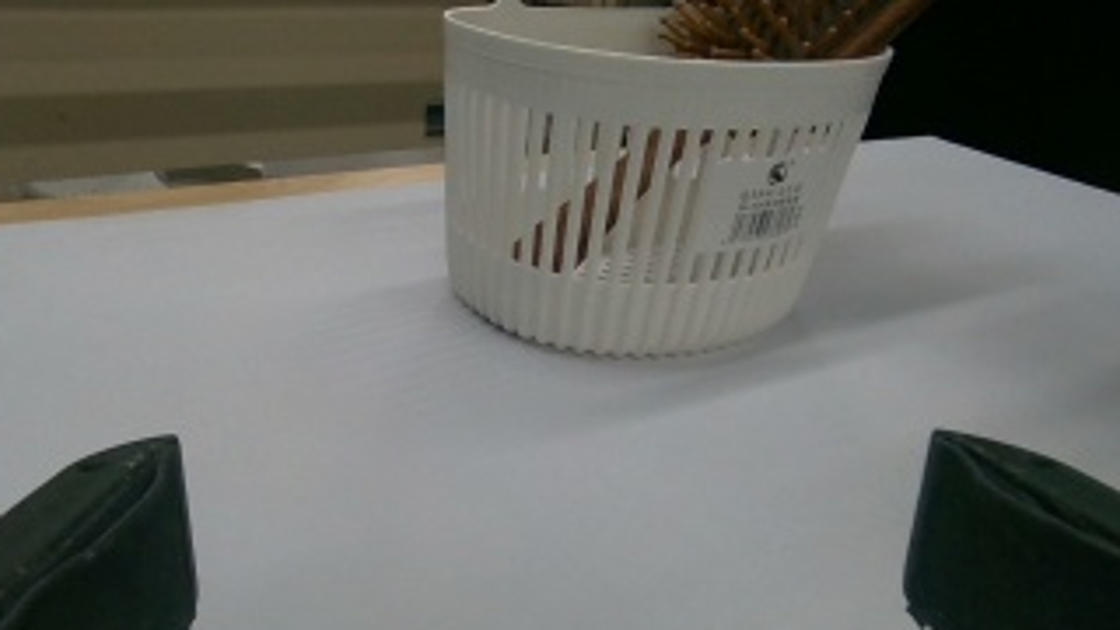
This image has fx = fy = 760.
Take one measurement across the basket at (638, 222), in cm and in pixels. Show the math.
True size ≈ 13.8 cm
Opposite edges: (446, 168), (837, 194)
Size in pixels = √((837 - 446)² + (194 - 168)²) = 392 px
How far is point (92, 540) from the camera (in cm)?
7.0
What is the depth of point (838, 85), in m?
0.23
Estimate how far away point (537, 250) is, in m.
0.26
